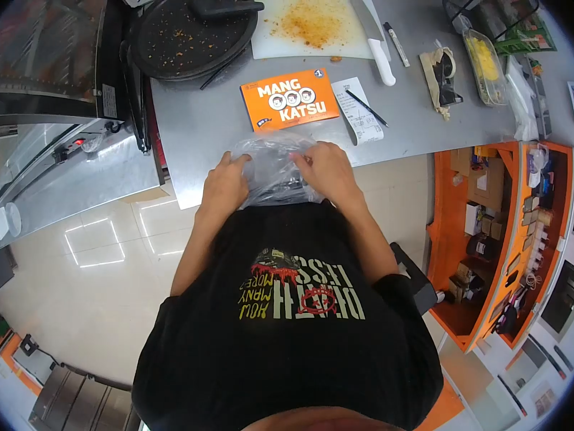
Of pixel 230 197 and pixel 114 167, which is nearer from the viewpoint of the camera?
pixel 230 197

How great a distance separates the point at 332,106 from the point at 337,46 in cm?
18.2

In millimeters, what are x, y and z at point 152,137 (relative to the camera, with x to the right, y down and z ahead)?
(-310, -182, 422)

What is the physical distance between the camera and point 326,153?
338 mm

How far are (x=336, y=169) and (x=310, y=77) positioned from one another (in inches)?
8.11

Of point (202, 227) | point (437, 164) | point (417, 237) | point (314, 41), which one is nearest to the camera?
point (202, 227)

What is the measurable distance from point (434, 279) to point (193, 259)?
2045 millimetres

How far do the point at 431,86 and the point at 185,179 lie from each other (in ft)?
2.292

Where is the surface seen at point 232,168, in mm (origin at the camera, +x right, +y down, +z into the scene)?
(-92, -80, 359)

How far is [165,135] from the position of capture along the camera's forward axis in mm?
425

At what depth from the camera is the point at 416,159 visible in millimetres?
1400

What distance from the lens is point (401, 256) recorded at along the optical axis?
54.90 inches

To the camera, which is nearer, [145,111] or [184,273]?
[184,273]

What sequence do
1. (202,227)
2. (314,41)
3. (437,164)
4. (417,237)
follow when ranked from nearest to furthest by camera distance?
(202,227)
(314,41)
(437,164)
(417,237)

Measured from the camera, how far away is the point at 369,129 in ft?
1.517

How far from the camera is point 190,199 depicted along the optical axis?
1.553ft

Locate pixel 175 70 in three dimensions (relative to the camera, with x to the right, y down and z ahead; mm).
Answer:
(-225, -300, 339)

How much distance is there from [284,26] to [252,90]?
8.24 inches

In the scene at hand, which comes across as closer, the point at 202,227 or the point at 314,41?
the point at 202,227

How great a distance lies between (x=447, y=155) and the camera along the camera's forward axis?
4.119 ft

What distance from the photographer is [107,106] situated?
0.988ft

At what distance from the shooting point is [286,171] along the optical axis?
1.355 feet

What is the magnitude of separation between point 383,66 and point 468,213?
1737 mm
